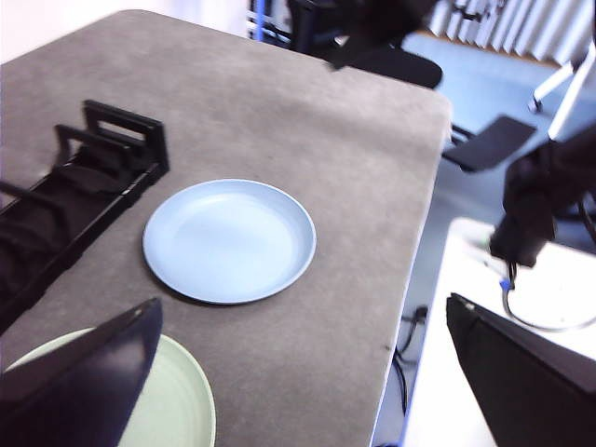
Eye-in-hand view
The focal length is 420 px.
| the black rack seen at <54, 218> side relative to gripper (left/right) | left |
| the plate seen at <230, 241> horizontal side vs hand | left |
| end effector to the plate seen at <230, 241> axial (cm) | 37.0 |
| the black rack seen at <54, 218> approach depth from the jaw tips (cm) | 30.9 |
